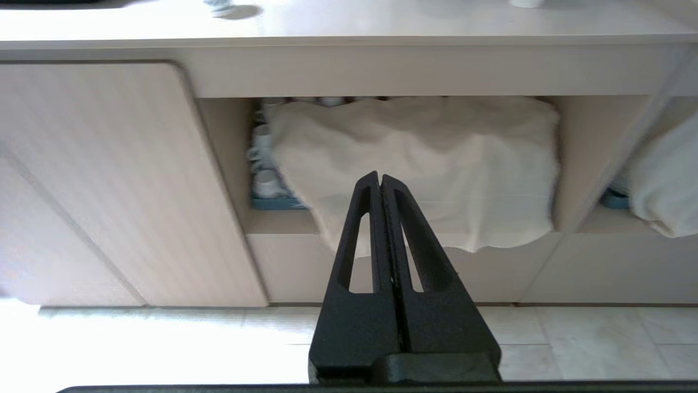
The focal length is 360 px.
Prompt: the depth at point (474, 287) (cm)?
Response: 108.2 cm

Prompt: How much farther from the viewer is point (119, 279) than point (653, 237) (cm)?
Response: 14.5 cm

Prompt: What distance separates point (155, 107) from the camera (cm)?
Response: 62.4 cm

Prompt: Quick one: depth of point (461, 59) (cm)?
Response: 56.7 cm

Prompt: How do point (260, 257) and point (516, 144) compare, which is closer to the camera?
Response: Point (516, 144)

